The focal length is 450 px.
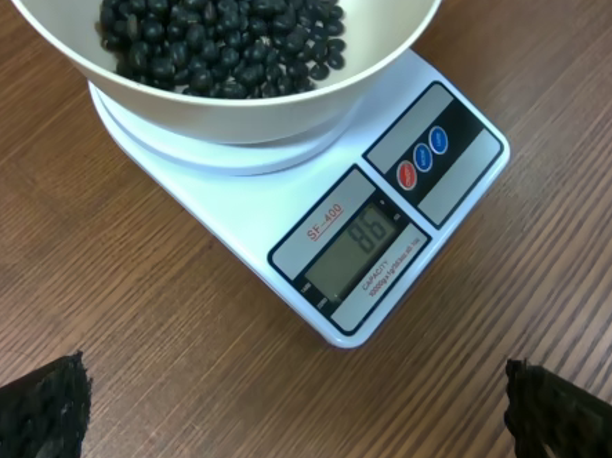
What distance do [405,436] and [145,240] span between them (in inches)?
6.40

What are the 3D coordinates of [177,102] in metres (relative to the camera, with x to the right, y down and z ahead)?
(-0.040, -0.039, 0.139)

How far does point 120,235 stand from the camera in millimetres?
228

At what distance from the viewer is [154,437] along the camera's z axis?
205 millimetres

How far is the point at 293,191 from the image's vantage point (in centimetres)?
22.0

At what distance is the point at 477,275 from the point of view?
247 mm

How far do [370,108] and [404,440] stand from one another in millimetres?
170

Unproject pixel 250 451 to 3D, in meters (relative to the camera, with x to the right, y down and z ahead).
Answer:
(-0.026, 0.104, 0.209)

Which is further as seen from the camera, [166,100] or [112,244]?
[112,244]

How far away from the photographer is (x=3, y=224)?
0.222 meters

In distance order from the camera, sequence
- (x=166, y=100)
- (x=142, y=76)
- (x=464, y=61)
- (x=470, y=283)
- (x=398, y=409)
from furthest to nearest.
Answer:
(x=464, y=61), (x=470, y=283), (x=398, y=409), (x=142, y=76), (x=166, y=100)

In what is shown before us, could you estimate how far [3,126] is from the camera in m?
0.235

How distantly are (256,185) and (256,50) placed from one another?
62 mm

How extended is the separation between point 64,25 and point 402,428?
0.765 feet

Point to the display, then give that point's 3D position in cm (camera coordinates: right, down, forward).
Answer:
[361,246], at (2.7, 0.8, 22.2)

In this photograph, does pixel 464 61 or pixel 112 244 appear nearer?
pixel 112 244

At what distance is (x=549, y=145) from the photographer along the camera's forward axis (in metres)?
0.276

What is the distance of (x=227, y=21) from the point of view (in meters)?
0.201
